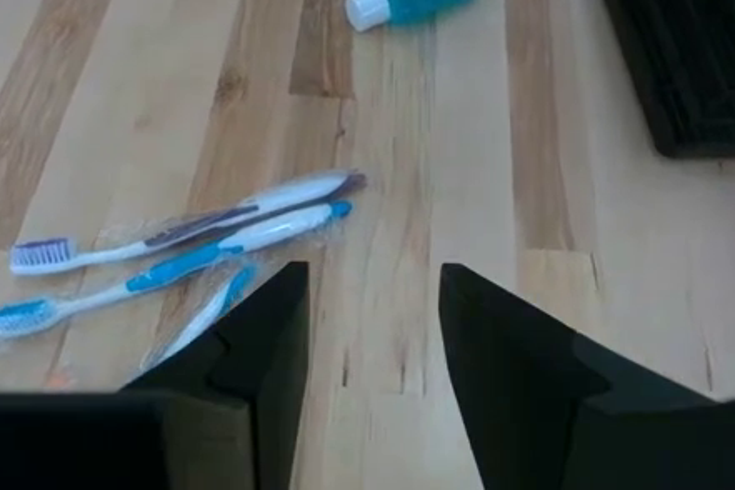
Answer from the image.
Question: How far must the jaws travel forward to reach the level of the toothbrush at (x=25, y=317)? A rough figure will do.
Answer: 12 cm.

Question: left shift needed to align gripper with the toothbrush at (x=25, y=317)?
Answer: Yes.

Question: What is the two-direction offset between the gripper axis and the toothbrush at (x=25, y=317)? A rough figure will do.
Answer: 15 cm to the left, 9 cm down.

